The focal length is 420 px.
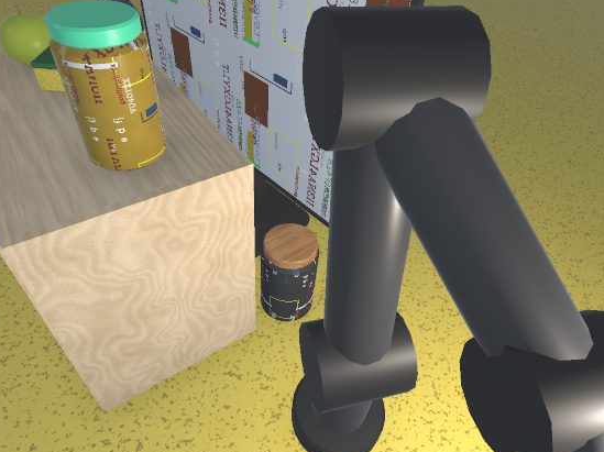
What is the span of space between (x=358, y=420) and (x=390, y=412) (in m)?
0.094

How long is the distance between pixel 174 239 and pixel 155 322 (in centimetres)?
12.4

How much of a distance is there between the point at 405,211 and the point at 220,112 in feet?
1.632

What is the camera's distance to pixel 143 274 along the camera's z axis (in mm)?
421

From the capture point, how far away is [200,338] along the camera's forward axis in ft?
1.823

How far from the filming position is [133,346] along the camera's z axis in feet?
1.588

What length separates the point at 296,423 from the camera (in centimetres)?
50.7

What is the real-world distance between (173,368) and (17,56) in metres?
0.430

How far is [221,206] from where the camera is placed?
425 millimetres

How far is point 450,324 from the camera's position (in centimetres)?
65.9

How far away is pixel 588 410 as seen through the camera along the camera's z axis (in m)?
0.243

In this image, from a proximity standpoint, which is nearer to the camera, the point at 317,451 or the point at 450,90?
the point at 450,90

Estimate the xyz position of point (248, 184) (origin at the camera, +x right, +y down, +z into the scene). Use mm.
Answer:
(-55, -43, 428)

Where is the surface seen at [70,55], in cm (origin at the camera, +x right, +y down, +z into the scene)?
(-17.1, -12.7, 31.2)

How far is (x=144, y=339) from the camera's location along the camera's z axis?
487mm

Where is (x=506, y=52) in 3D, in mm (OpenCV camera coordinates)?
(739, -627, 1496)

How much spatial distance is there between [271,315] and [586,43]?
1.749 metres

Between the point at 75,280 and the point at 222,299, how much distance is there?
190mm

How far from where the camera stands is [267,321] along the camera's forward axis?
25.25 inches
